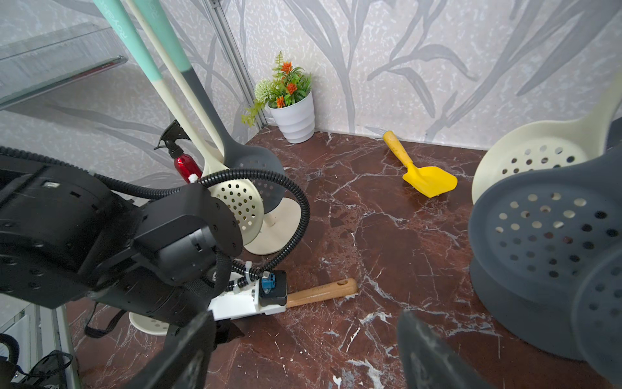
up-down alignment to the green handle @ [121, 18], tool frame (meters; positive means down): -0.135
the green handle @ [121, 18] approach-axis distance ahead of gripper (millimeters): 187
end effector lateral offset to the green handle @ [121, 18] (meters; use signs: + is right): -0.172
